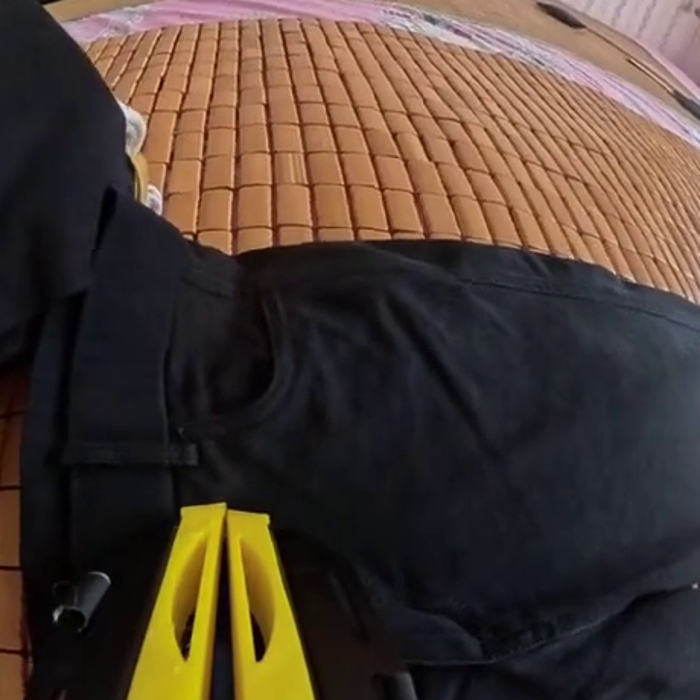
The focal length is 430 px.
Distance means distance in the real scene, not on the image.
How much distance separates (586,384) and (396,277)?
12.4 centimetres

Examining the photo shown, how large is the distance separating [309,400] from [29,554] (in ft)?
0.480

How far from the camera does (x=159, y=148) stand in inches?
12.67

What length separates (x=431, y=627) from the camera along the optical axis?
163mm

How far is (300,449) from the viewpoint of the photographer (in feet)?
0.612

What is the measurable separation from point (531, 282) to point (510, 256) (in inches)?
0.90

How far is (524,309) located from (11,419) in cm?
30.3

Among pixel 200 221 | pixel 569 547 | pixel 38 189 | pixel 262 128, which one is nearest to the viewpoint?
pixel 38 189

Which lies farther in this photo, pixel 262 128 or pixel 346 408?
pixel 262 128

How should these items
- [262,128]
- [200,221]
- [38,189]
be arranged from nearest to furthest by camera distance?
1. [38,189]
2. [200,221]
3. [262,128]

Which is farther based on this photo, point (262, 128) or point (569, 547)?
point (262, 128)

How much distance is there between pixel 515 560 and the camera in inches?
7.10

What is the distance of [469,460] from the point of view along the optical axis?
200 millimetres

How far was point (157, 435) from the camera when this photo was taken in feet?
0.566

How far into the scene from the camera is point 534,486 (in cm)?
20.0

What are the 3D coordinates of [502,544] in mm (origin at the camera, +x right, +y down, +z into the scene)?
(75, 82, 182)

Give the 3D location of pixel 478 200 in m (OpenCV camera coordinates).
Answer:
(0.104, -0.122, 0.346)

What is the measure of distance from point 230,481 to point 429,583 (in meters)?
0.100

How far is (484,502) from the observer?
0.190m

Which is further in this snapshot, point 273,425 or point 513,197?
point 513,197

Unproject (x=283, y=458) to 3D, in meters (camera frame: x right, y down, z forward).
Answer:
(-0.029, 0.047, 0.185)

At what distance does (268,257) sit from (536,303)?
0.538 ft

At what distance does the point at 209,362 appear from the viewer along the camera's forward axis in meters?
0.204
